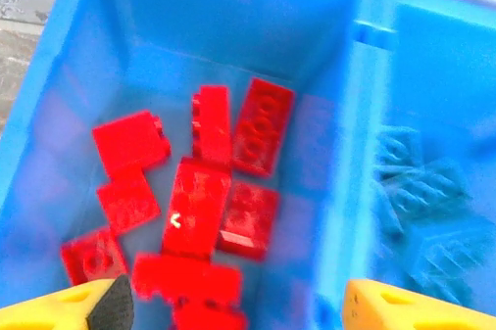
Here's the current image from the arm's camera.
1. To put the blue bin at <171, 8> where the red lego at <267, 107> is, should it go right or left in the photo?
right
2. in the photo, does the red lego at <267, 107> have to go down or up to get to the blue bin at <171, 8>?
up
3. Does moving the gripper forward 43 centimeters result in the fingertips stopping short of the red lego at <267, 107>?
No.
